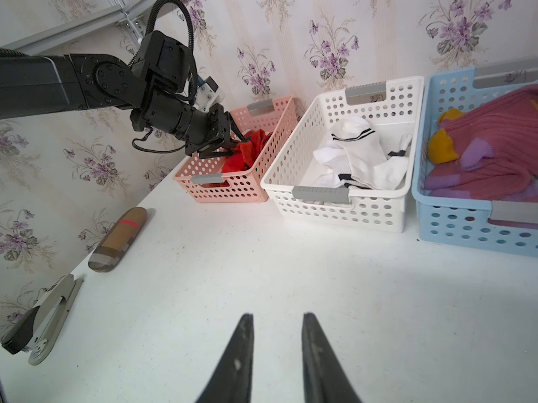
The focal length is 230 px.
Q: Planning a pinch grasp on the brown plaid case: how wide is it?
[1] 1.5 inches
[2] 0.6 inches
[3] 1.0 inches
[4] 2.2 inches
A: 4
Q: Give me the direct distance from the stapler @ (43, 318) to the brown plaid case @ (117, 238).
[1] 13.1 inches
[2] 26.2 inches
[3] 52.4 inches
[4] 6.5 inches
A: 4
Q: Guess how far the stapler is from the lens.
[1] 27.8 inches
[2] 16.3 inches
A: 2
